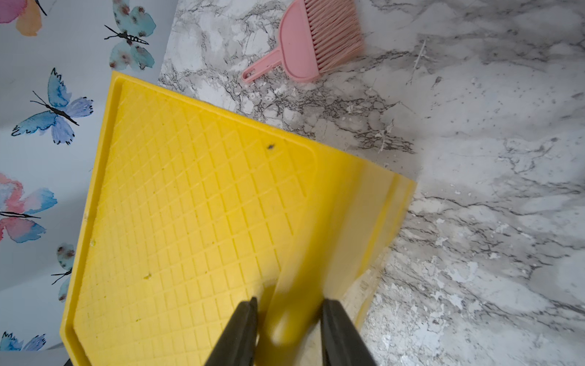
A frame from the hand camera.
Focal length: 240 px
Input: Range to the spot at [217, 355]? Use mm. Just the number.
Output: 69
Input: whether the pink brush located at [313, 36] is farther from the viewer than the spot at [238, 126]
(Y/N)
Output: Y
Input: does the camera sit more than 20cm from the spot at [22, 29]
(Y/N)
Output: Y
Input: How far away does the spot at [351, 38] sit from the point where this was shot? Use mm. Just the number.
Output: 306
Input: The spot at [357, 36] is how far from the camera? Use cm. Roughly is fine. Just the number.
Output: 30
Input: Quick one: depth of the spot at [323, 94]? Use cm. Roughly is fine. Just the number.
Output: 33
